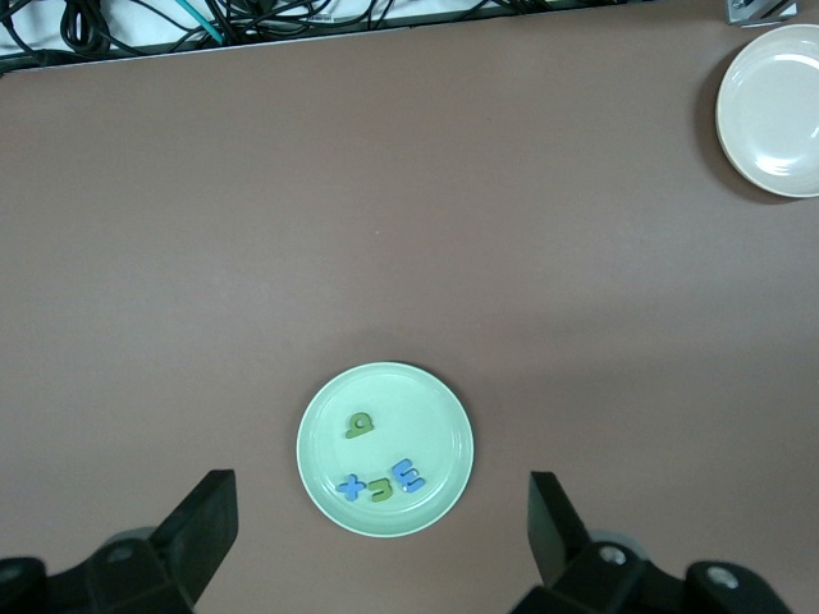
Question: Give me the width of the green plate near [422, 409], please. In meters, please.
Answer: 0.202

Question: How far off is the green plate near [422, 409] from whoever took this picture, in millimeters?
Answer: 583

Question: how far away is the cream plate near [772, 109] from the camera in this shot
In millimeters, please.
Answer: 590

